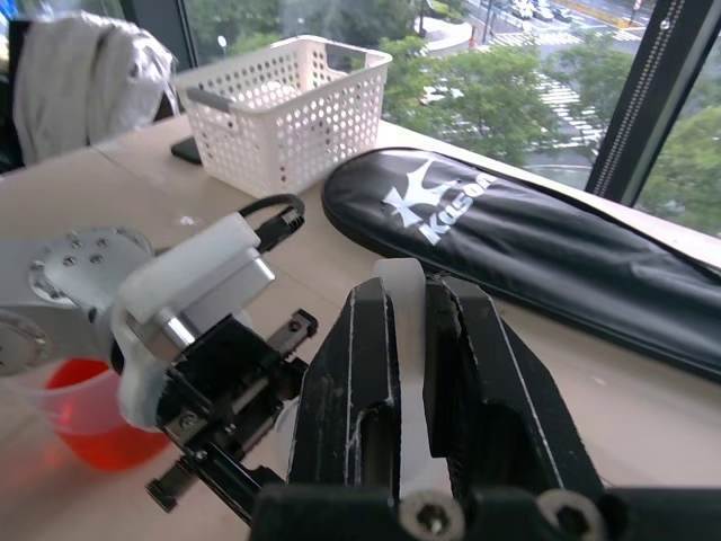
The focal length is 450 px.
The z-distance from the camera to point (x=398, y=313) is 8.7 cm.
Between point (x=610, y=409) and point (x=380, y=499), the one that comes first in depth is point (x=380, y=499).
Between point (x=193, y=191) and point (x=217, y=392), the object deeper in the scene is point (x=193, y=191).
